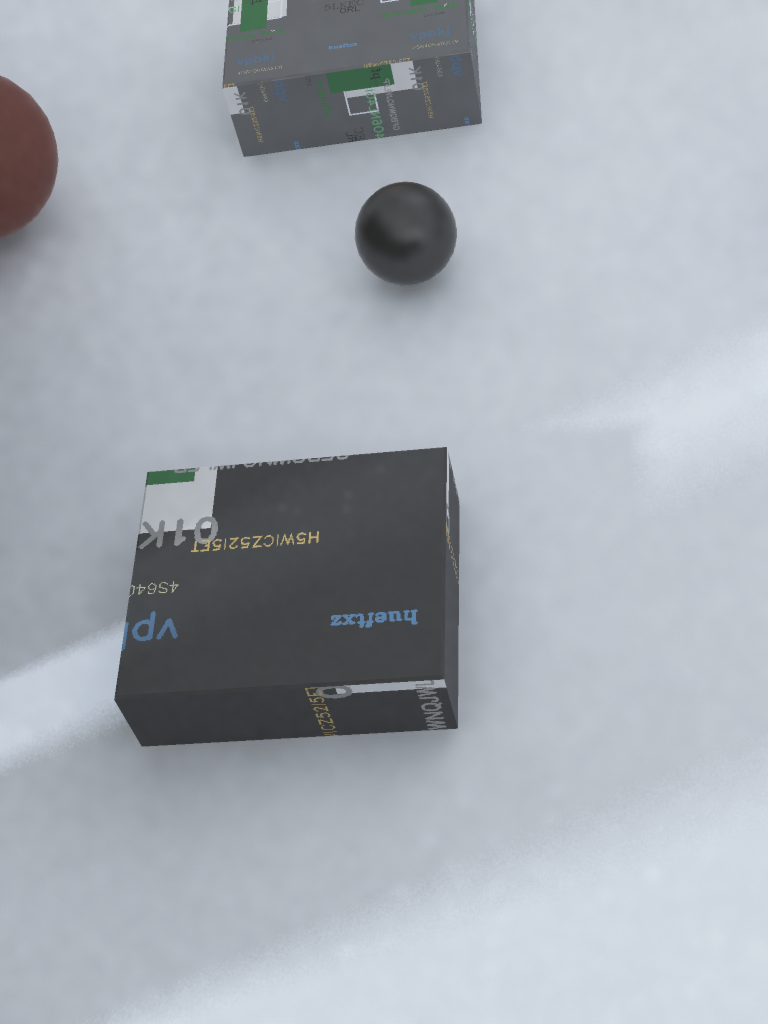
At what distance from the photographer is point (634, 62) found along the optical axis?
22.75 inches

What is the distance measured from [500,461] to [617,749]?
0.325 feet

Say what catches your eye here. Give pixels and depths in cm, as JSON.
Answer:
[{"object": "ball", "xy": [405, 233], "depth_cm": 50.9}]

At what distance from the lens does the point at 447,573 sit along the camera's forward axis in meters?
0.438

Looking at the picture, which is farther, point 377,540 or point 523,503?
point 523,503

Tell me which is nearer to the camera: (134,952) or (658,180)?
(134,952)

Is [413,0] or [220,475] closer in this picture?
[220,475]

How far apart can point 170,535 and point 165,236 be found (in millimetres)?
149

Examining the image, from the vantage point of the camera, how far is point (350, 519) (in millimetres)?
449

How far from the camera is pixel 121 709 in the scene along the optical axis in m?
0.433

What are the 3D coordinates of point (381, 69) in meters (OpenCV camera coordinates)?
(-0.001, -0.145, 0.553)

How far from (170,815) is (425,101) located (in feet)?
0.852

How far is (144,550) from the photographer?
455 millimetres

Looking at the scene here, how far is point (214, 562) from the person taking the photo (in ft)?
1.470

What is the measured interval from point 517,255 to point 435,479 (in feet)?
0.368

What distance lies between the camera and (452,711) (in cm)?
42.8

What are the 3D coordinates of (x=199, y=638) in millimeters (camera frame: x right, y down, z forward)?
(-47, 32, 434)

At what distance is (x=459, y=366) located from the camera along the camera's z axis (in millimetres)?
510
